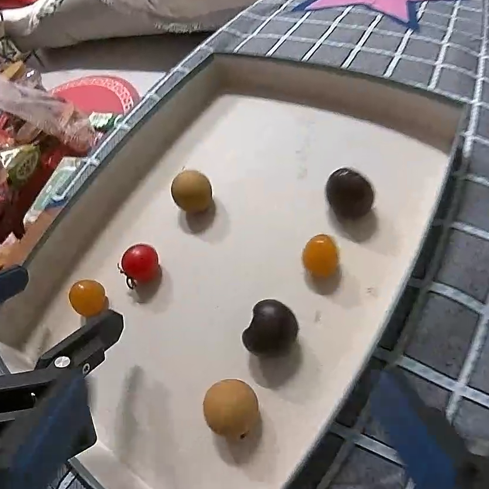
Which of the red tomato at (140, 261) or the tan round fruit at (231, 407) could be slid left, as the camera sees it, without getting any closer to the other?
The red tomato
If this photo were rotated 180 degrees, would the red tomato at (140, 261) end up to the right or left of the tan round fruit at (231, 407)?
Right
